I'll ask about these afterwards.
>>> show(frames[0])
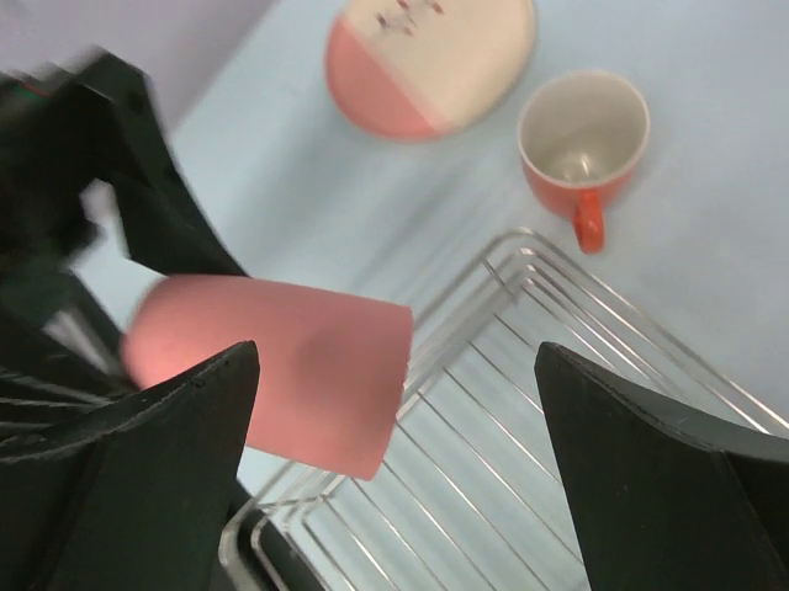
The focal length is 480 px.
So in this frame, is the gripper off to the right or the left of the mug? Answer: left
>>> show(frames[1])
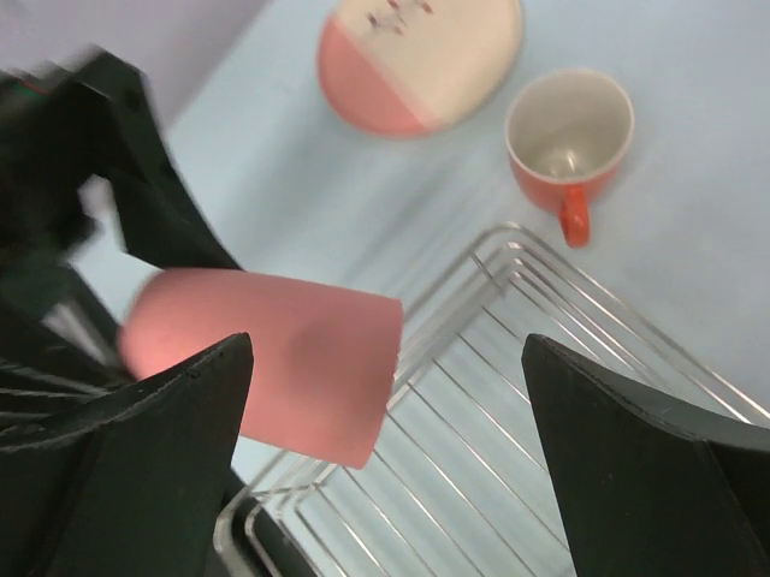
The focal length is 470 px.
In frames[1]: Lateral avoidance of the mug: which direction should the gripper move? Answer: left
